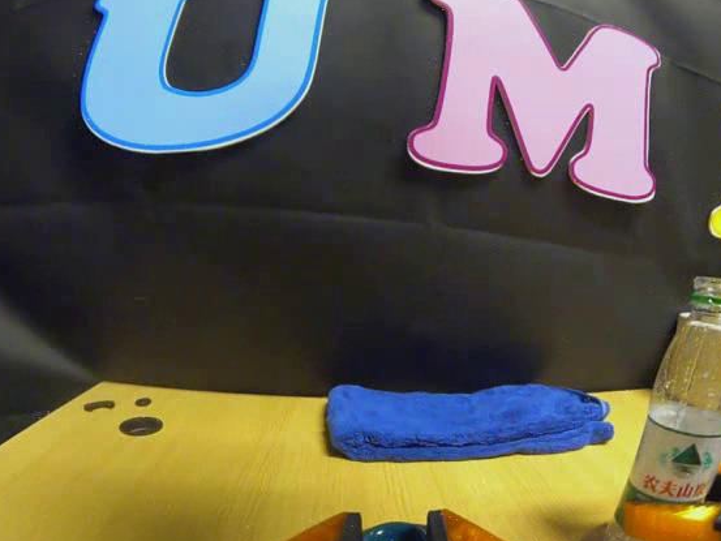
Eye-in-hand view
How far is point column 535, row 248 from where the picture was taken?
489 mm

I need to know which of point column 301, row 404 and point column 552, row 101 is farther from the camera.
Point column 301, row 404

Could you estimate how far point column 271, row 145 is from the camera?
439 mm

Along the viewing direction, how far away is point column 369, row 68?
427 mm

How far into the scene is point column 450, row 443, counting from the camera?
407 mm

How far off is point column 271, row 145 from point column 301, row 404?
377 mm

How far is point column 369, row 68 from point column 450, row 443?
477 mm

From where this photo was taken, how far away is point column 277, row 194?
456 mm

